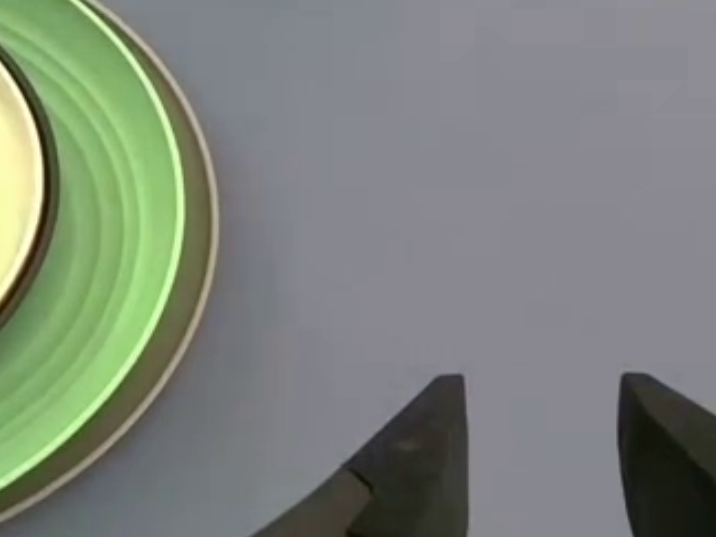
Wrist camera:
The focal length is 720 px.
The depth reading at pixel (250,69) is three hundred eighty millimetres.
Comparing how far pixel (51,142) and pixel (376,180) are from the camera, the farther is pixel (376,180).
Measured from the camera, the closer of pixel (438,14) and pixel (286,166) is pixel (286,166).
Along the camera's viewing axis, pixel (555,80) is four hundred twenty-eight millimetres out.
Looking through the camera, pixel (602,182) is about four hundred nine millimetres away.
